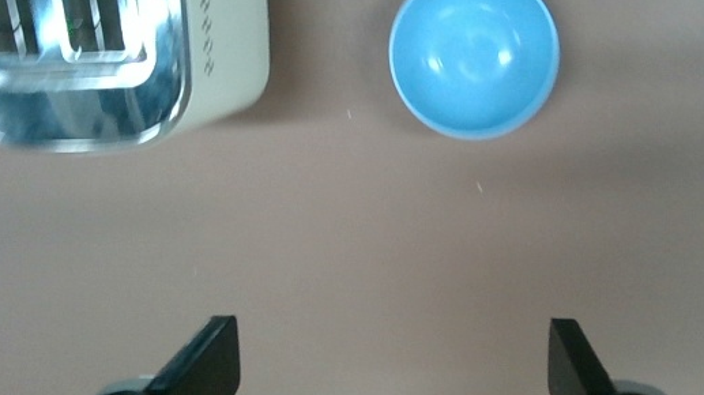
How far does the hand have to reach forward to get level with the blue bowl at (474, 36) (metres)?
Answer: I'd say 0.304 metres.
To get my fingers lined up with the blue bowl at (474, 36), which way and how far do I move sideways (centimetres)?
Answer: Close to 5.1 centimetres to the right.
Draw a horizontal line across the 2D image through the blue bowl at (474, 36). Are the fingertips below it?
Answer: Yes.
